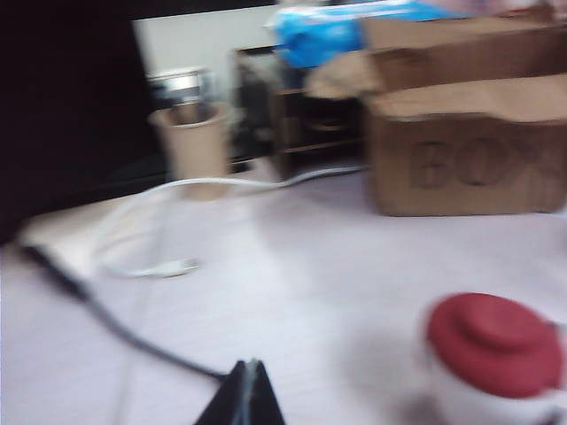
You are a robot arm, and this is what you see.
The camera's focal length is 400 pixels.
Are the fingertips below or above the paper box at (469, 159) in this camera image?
below
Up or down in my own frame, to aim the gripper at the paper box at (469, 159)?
down
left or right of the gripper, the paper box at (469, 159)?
right
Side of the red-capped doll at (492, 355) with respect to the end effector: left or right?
right
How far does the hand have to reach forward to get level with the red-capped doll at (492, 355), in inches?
2.5in
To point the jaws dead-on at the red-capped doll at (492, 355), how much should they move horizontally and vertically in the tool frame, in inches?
right 3.9in, down 2.5in
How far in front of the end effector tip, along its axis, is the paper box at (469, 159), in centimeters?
27.9cm
